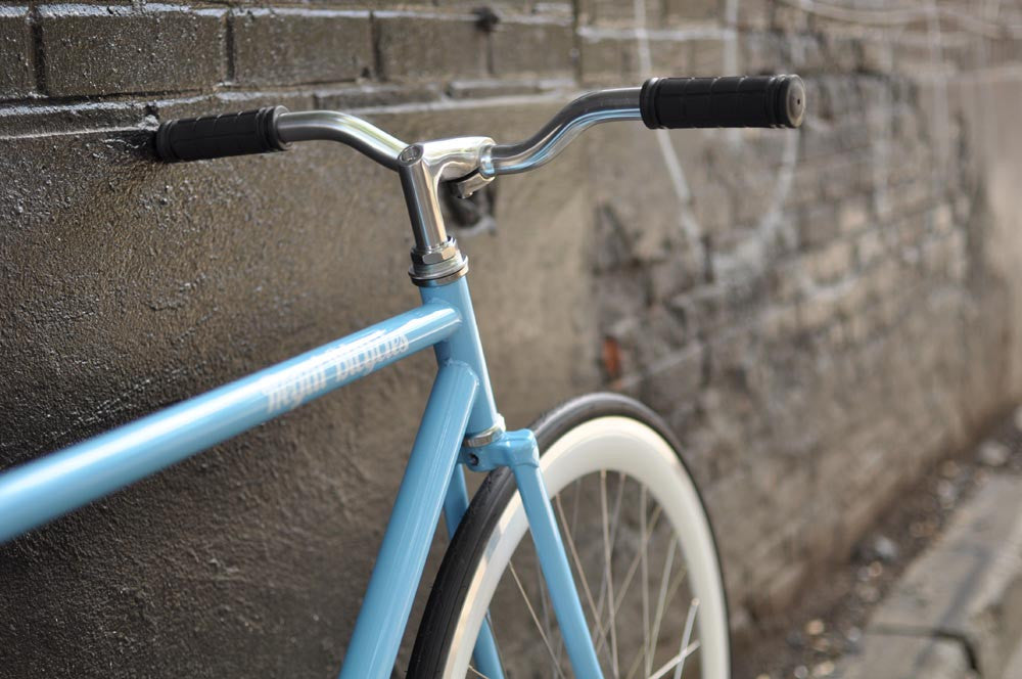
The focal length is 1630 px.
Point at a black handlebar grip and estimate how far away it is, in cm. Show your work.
Location: (723, 102)
Opposite edges: (639, 102), (804, 100)
Apparent size = sqrt((804 - 639)^2 + (102 - 100)^2) = 165 px
Real size: about 13.6 cm
Distance = focal length * real size / apparent size = 1630 * 13.6 / 165 = 134.4 cm
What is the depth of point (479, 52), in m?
1.963
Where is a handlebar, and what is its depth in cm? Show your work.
Location: (504, 157)
Opposite edges: (156, 147), (800, 101)
Apparent size = sqrt((800 - 156)^2 + (147 - 101)^2) = 646 px
Real size: about 54.4 cm
Distance = focal length * real size / apparent size = 1630 * 54.4 / 646 = 137.3 cm
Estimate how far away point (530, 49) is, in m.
2.069
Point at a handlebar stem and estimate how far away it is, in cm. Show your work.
Location: (427, 204)
Opposite edges: (428, 284), (442, 139)
Apparent size = sqrt((442 - 428)^2 + (284 - 139)^2) = 146 px
Real size: about 12.5 cm
Distance = focal length * real size / apparent size = 1630 * 12.5 / 146 = 139.6 cm
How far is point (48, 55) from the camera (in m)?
1.421
